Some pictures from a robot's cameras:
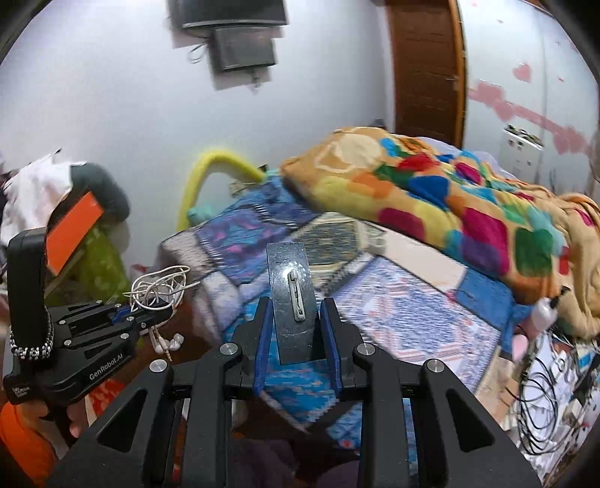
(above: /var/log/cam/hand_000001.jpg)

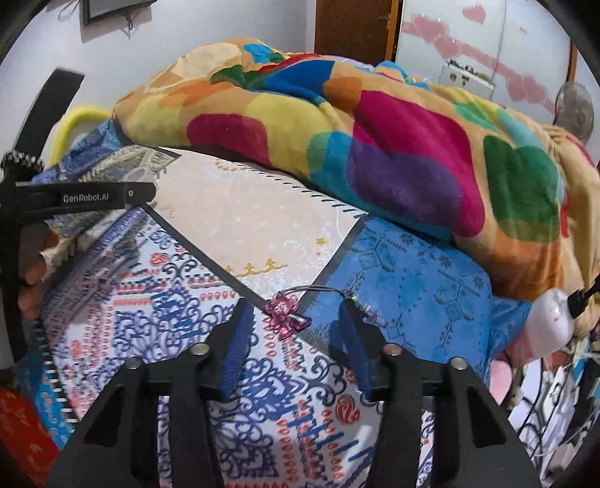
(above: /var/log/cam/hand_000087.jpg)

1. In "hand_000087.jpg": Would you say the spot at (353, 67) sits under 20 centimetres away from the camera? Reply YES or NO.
NO.
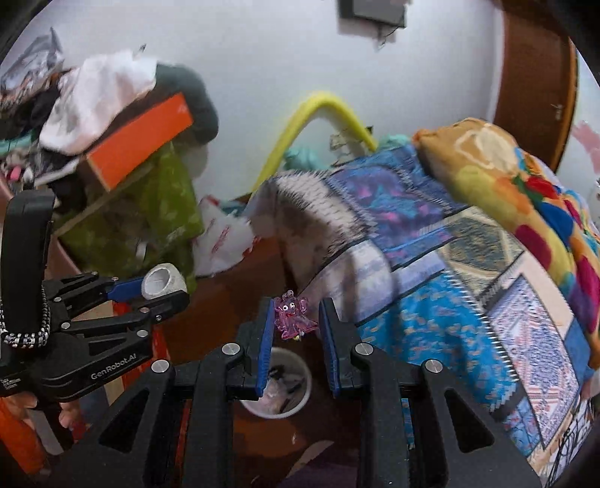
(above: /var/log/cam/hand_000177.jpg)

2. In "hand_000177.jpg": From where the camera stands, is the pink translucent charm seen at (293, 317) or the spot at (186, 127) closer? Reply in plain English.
It looks like the pink translucent charm seen at (293, 317) is nearer.
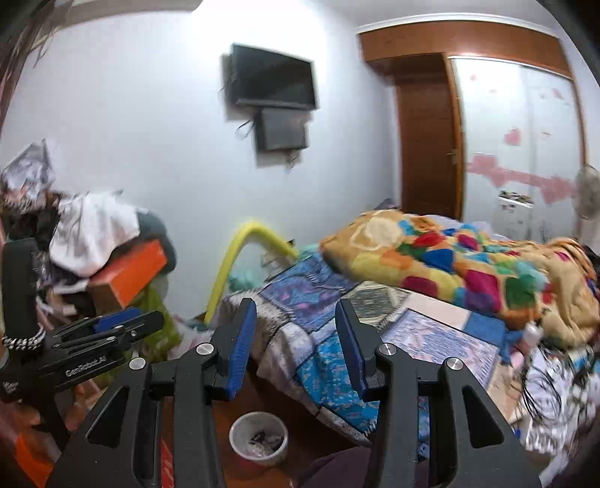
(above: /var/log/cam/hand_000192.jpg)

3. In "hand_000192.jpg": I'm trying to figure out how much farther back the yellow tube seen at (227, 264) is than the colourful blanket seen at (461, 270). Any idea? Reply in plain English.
Something like 69.5 centimetres.
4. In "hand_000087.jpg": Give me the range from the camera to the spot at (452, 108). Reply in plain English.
It's roughly 19.4 centimetres from the lens.
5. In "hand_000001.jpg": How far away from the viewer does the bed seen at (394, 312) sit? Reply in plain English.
Its depth is about 37.6 centimetres.
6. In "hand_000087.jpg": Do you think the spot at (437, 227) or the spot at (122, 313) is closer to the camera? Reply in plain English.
Looks like the spot at (122, 313).
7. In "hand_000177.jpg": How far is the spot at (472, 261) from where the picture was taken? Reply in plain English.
The spot at (472, 261) sits about 33.4 centimetres away.
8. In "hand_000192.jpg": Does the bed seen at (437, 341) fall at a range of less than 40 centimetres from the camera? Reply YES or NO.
NO.
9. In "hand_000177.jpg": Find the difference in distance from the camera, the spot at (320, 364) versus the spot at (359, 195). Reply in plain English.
The spot at (320, 364) is 25.9 centimetres farther back.
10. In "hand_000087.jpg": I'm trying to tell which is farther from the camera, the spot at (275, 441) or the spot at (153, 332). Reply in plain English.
Farther: the spot at (153, 332)
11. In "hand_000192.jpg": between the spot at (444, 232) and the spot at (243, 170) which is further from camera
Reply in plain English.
The spot at (243, 170), it's more distant.
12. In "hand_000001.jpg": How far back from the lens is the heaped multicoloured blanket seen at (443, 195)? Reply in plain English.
Roughly 52.8 centimetres.
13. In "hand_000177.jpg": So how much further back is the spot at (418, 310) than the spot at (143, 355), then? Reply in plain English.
Something like 19.6 centimetres.
